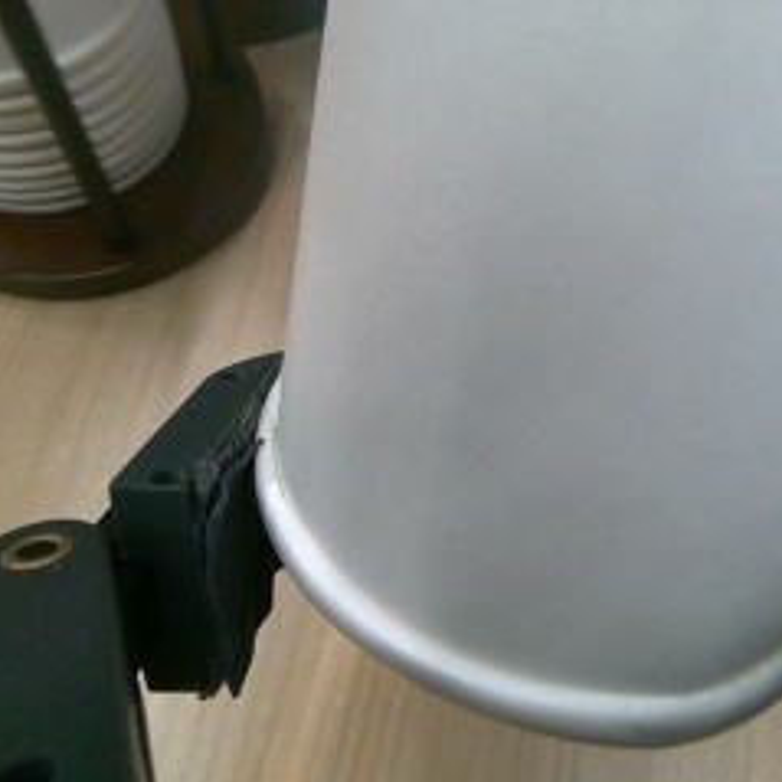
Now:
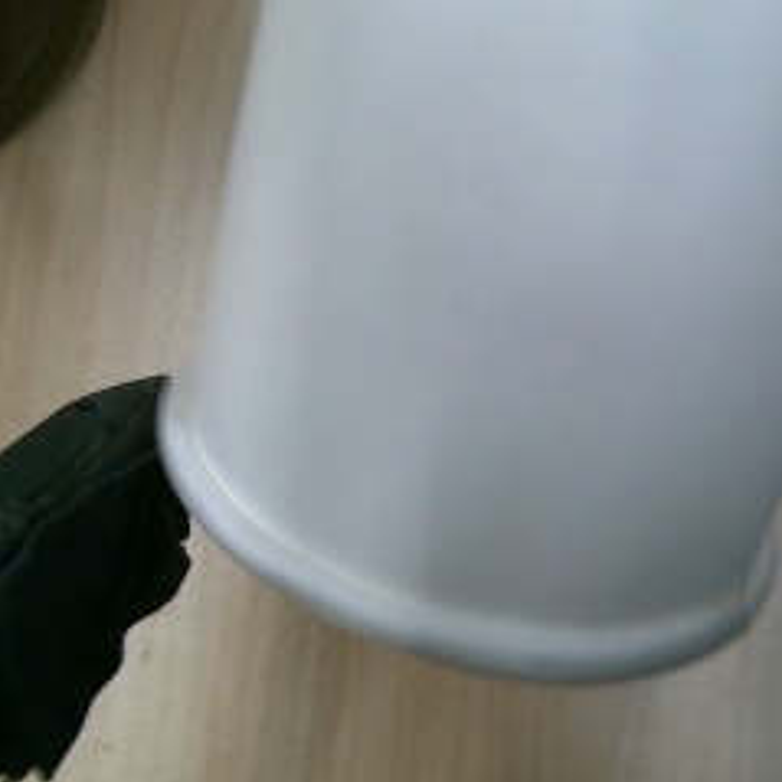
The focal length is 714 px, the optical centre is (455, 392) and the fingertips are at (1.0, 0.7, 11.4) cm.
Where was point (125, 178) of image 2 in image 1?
[261, 310]
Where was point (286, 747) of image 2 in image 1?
out of view
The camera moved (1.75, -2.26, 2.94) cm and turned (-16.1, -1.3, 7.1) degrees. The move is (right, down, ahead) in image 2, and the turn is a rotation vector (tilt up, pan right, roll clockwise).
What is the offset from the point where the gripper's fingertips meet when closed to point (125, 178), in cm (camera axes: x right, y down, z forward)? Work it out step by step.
Same point in image 1: (261, 310)
Lens distortion: small
Without the rotation = (261, 310) rotated by (16.1, 1.3, -7.1) degrees = (243, 122)
Disparity in x = 243 − 125 = 118 px
Pixels from centre = 243 − 455 = -212 px
Depth = (focal length × move right − pixels from centre × move ahead) ÷ disparity = (714 × 1.75 − (-212) × 2.94) ÷ 118 = (1249.5 − (-623.28)) ÷ 118 = 1872.78 ÷ 118 = 15.9 cm
Right of the camera = (x − centre x) × depth ÷ focal length = (125 − 455) × 15.9 ÷ 714 = -7.3 cm
Down from the camera = (y − centre y) × depth ÷ focal length = (178 − 392) × 15.9 ÷ 714 = -4.8 cm
From the fingertips = (right, down, depth) − fingertips = (-7.3, -4.8, 15.9) − (1.0, 0.7, 11.4) = (-8.3, -5.5, 4.5) cm
Is that point where the fingertips would close? no
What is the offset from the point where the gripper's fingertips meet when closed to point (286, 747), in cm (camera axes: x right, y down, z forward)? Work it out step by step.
Same point in image 1: out of view, so can't triangulate
Estimated depth ≈ 14.8 cm
Right of the camera = (x − centre x) × depth ÷ focal length = (286 − 455) × 14.8 ÷ 714 = -3.5 cm
Down from the camera = (y − centre y) × depth ÷ focal length = (747 − 392) × 14.8 ÷ 714 = 7.4 cm
From the fingertips = (right, down, depth) − fingertips = (-3.5, 7.4, 14.8) − (1.0, 0.7, 11.4) = (-4.5, 6.7, 3.4) cm
Is that point where the fingertips would close? no
